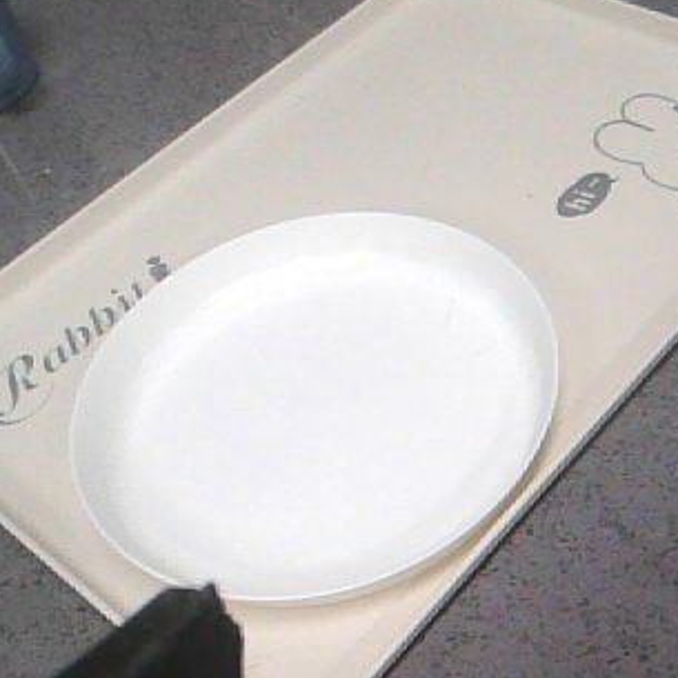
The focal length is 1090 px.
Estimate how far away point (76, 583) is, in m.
0.377
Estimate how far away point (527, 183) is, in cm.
48.5
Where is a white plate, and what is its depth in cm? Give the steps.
Location: (325, 399)
Endpoints: (89, 514), (542, 302)
Size in the image = sqrt((542 - 89)^2 + (514 - 302)^2) = 500 px
Physical size ≈ 18.2 cm
Distance = focal length * physical size / size in the image = 1090 * 18.2 / 500 = 39.7 cm
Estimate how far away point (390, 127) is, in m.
0.525
